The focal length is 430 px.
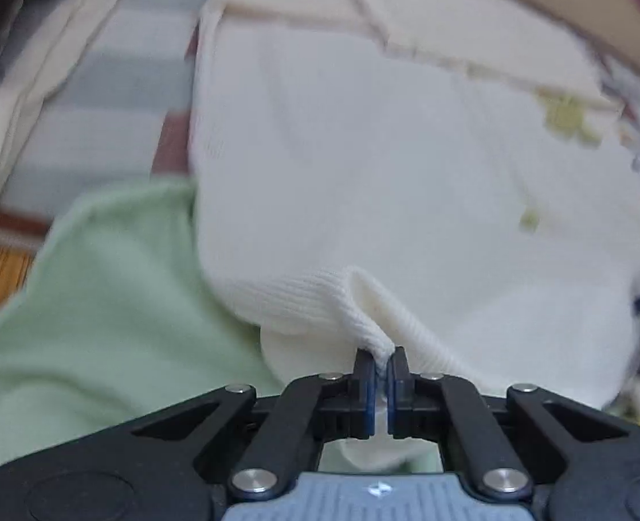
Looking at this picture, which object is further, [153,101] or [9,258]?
[153,101]

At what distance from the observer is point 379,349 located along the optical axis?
13.3cm

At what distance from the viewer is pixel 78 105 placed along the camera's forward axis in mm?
274

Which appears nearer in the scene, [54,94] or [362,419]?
[362,419]

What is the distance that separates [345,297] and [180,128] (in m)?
0.210

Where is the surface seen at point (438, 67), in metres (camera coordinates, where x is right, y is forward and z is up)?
(0.120, 0.412, 0.207)

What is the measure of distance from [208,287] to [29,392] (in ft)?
0.392

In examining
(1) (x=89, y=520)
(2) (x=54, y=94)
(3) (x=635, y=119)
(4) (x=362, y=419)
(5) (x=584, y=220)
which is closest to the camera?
(1) (x=89, y=520)

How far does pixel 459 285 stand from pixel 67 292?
249 millimetres

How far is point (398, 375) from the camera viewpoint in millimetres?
112

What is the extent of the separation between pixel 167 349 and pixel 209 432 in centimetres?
14.8

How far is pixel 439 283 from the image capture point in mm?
286

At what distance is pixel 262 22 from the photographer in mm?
360

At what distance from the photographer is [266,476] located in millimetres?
66

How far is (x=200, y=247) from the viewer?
9.60 inches

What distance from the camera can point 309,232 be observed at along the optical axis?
10.93 inches

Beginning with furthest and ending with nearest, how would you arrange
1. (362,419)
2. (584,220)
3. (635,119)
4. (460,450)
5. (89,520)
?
(635,119) > (584,220) > (362,419) > (460,450) > (89,520)

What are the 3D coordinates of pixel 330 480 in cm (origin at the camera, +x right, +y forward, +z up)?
(0.1, 6.5, -3.7)

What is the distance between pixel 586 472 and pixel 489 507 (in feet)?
0.063

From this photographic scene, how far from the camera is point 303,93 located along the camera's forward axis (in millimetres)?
331

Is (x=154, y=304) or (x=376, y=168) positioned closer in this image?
(x=154, y=304)

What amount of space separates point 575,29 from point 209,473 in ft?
2.921

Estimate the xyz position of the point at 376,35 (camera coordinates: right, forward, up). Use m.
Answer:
(0.053, 0.404, 0.236)
